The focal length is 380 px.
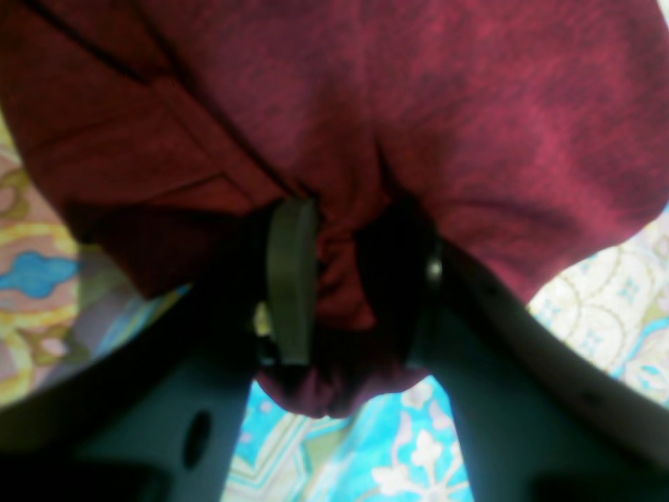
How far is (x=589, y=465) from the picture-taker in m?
0.047

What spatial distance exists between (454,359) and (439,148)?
2.51 inches

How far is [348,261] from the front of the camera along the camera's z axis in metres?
0.120

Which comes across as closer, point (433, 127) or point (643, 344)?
point (433, 127)

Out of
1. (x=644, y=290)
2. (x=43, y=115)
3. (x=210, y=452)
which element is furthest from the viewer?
(x=644, y=290)

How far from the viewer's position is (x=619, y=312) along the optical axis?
16.5 centimetres

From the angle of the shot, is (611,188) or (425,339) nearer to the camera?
(425,339)

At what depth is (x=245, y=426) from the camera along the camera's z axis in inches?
5.25

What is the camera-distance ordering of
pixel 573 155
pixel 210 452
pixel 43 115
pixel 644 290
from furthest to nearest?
pixel 644 290, pixel 573 155, pixel 43 115, pixel 210 452

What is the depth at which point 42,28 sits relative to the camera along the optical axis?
0.316ft

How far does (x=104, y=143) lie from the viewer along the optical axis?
0.101 m

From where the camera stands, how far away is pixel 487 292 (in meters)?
0.078

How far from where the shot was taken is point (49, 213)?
112mm

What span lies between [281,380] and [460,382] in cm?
5.6

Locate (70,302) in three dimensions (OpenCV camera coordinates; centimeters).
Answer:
(-7.8, 1.6, 11.6)

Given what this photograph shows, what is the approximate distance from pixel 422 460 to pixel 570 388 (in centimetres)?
11.7

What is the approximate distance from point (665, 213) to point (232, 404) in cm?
19.5

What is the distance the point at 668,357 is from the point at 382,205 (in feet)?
0.557

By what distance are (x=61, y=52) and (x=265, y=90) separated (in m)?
0.051

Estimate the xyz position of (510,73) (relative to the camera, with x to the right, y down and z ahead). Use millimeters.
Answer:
(53, -54, 113)

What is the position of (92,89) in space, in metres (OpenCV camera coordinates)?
(-0.062, -0.041, 0.100)

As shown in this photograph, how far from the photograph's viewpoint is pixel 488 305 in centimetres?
7.4
